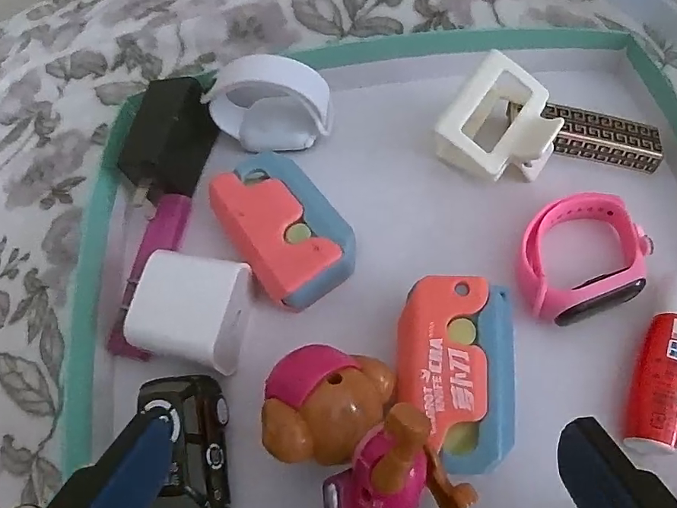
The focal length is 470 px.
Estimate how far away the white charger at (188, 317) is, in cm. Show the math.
True span ≈ 3.8 cm
Opposite edges: (176, 356), (207, 257)
Apparent span = √((207 - 176)² + (356 - 257)²) = 104 px
Depth = focal length · true span / apparent span = 470 · 3.8 / 104 = 17.2 cm
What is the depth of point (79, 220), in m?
0.23
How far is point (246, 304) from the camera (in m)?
0.18
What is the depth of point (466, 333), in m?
0.16
